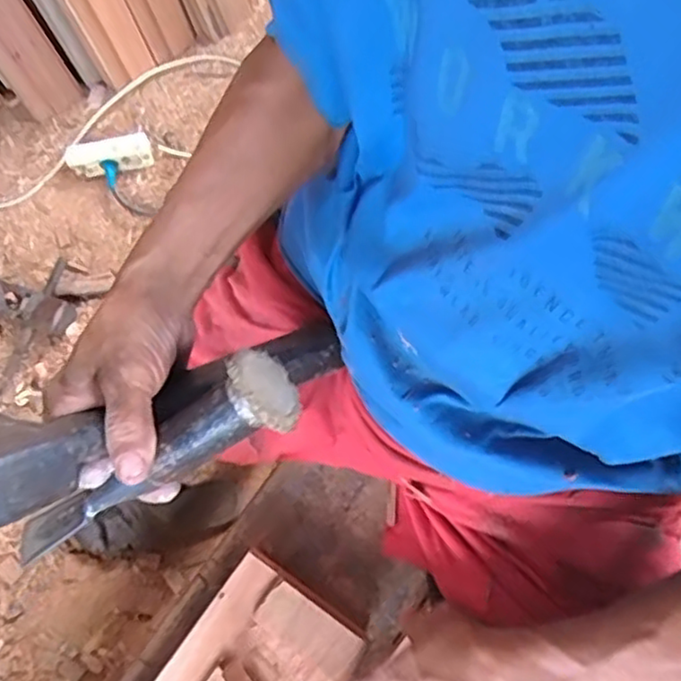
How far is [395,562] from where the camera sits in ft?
2.104

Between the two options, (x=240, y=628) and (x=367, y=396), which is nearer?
(x=367, y=396)

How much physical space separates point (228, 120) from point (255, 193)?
5.0cm

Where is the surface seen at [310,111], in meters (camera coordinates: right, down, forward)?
(-0.020, -0.152, 0.461)

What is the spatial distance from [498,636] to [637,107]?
0.345m

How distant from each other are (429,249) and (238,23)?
4.177 feet

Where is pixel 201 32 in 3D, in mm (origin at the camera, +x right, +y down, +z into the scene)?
(-293, -648, 1462)

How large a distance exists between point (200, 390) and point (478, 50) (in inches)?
10.84

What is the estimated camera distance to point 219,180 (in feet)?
1.474

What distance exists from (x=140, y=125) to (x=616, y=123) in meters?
1.306

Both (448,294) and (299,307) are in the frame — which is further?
(299,307)

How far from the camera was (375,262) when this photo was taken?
43.7cm

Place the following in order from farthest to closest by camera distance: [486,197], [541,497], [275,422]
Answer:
[541,497] → [275,422] → [486,197]

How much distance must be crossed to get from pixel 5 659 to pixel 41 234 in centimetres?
75.8

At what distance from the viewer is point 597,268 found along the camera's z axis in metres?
0.320

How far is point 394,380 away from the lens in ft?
1.571

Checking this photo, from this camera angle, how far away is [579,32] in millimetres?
239

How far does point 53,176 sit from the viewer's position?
4.498ft

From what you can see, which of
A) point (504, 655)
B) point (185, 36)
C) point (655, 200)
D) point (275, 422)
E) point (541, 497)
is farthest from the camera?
point (185, 36)

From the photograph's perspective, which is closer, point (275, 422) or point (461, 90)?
point (461, 90)

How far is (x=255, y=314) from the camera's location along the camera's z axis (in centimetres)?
59.9

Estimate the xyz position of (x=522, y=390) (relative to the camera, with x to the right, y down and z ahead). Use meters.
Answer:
(0.103, 0.028, 0.394)

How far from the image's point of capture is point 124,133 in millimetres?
1369
